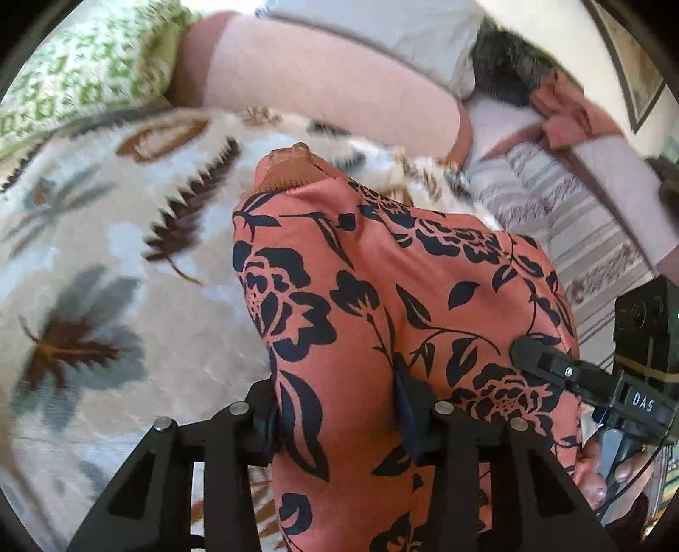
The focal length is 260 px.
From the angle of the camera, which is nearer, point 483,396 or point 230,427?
point 230,427

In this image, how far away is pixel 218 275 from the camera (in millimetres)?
218

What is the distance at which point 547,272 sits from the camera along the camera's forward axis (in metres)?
0.155

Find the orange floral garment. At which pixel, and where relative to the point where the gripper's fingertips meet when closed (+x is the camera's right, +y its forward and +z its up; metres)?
[382,297], offset (0.023, 0.004, 0.032)

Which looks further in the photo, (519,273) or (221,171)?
(221,171)

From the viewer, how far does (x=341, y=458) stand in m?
0.085

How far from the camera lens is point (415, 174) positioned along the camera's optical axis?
1.574 feet

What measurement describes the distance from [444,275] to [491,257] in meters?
0.039

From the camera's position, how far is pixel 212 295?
0.676ft

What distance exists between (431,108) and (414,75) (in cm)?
10.5

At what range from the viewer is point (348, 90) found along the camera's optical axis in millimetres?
437

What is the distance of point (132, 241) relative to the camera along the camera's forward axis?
0.190 meters

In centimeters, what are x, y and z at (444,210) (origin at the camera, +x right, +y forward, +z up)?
(19.7, 43.8, 15.0)

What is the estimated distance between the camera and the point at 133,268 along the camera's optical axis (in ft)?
0.591

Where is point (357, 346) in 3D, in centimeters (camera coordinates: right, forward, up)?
(0.7, 10.4, -2.2)

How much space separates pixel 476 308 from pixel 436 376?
52mm

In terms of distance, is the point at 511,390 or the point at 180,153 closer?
the point at 511,390

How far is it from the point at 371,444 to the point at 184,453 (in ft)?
0.229
